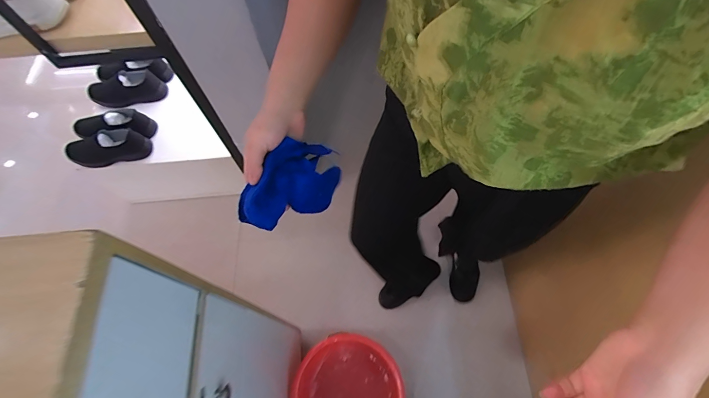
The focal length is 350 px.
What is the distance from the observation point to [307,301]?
1116 mm

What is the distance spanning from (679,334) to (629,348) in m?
0.037

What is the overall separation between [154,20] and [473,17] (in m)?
0.773

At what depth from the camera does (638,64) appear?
196mm

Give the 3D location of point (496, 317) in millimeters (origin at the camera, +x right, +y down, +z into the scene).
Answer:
(512, 430, 1246)

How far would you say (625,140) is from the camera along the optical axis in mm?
245

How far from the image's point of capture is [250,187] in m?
0.443

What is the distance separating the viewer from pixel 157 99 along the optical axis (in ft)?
4.712

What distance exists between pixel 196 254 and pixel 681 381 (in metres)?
1.476

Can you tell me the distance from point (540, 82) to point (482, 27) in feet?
0.182

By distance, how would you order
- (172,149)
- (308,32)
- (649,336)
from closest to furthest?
(649,336), (308,32), (172,149)

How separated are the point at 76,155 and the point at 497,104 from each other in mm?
1503

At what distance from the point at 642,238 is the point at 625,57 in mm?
604

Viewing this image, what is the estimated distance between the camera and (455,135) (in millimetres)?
311

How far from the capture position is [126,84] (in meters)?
1.401

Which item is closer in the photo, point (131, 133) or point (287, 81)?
point (287, 81)

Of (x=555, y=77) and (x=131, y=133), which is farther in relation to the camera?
(x=131, y=133)

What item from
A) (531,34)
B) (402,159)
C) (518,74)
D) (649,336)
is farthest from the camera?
(402,159)

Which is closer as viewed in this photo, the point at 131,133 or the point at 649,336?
the point at 649,336

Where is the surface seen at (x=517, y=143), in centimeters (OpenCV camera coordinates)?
(14.0, -4.8, 29.5)

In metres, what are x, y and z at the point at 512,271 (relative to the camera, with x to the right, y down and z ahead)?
(0.538, 0.249, 1.181)

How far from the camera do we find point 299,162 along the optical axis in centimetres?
45.4

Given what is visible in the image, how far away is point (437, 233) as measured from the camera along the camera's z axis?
1377 millimetres
